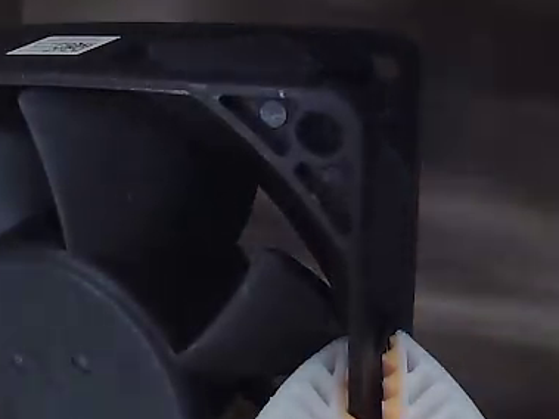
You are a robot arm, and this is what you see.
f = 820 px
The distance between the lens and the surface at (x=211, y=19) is 7.8 in.
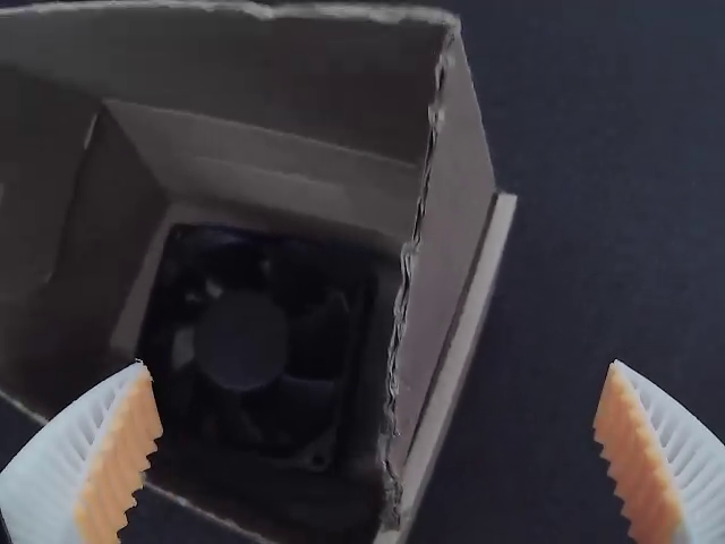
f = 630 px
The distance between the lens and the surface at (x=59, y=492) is 3.5 in.
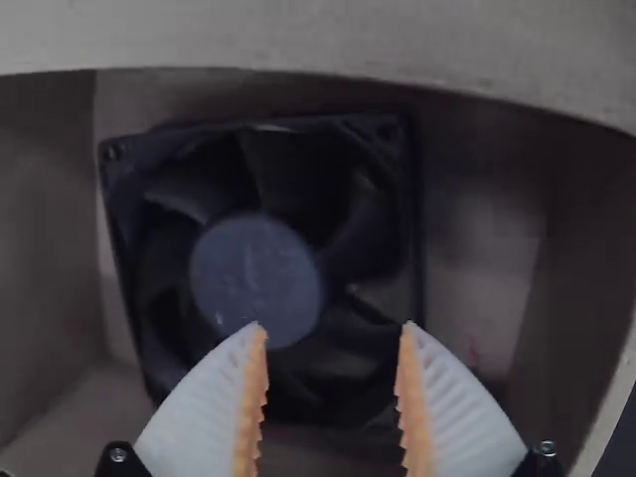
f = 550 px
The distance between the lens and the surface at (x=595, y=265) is 4.1 in.
